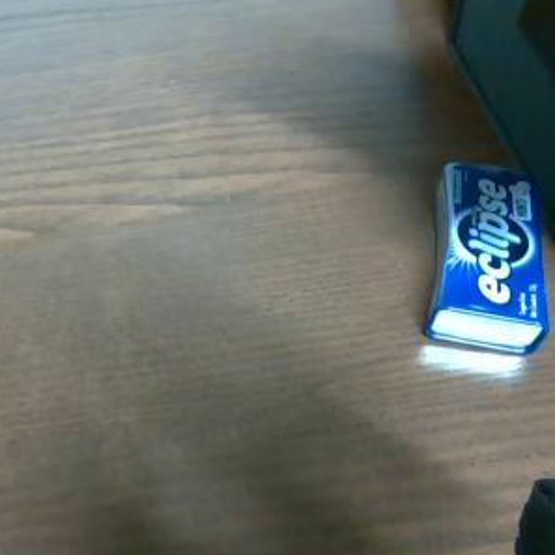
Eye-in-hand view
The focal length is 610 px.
Prompt: If the gripper fingers can only open to 50 mm, is the blue snack bar seen at 488,313 too wide to fit between them? Yes or no?
Response: No

Prompt: For the bright glare seen at 451,359 to reach the location of the blue snack bar seen at 488,313, what distances along the camera's left/right, up/down and forward/back are needed? Measure in millimeters.
Response: 7 right, 18 up, 17 back

